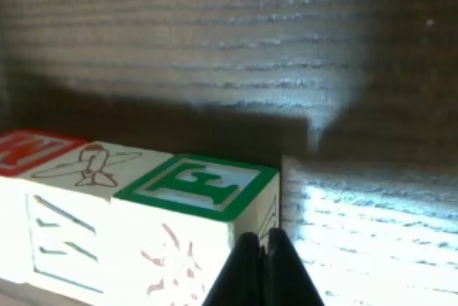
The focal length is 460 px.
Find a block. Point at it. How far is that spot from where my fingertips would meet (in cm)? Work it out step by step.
Where the fingertips would meet: pixel (252, 270), depth ≈ 9.5 cm
Block: pixel (205, 199), depth ≈ 10.0 cm
Forward = object depth − fingertip depth = 10.0 − 9.5 = 0.5 cm
Right of the fingertips ≈ -1.0 cm
Down from the fingertips ≈ -1.3 cm
Distance = √(forward² + right² + down²) = √(0.5² + (-1.0)² + (-1.3)²) = 1.7 cm
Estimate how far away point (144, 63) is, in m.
0.124
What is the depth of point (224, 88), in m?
0.117
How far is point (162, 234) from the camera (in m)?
0.097
